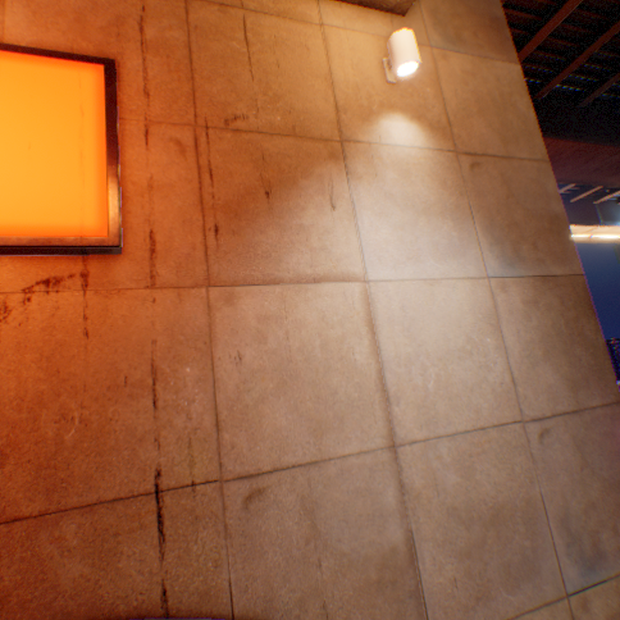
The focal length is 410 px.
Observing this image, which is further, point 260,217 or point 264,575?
point 260,217

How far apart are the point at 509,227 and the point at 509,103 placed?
185 centimetres

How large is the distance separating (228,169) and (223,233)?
637mm

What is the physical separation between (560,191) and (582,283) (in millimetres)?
16337

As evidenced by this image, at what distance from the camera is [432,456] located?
3.79m

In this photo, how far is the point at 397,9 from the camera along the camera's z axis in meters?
4.88

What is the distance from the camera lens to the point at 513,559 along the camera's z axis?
387 cm

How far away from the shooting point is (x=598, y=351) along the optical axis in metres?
4.91

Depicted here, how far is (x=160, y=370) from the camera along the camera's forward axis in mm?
3055

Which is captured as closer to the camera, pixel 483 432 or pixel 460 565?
pixel 460 565

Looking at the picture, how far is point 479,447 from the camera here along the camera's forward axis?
13.1 ft

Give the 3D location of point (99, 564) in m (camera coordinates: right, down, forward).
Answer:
(-1.38, 1.64, 2.66)

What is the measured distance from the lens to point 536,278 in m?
4.81

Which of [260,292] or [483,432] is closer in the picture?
[260,292]

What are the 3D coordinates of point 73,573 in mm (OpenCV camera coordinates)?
(-1510, 1666, 2602)

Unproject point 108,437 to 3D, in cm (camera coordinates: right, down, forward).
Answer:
(-142, 88, 283)

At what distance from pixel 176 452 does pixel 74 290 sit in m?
1.41

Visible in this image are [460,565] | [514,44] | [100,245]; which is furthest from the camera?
[514,44]

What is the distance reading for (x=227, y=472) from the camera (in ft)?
10.1

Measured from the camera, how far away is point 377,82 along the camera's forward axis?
181 inches

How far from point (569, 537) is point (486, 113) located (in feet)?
15.5

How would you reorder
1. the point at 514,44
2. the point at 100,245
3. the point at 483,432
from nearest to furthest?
the point at 100,245 < the point at 483,432 < the point at 514,44

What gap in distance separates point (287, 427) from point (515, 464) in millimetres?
2328
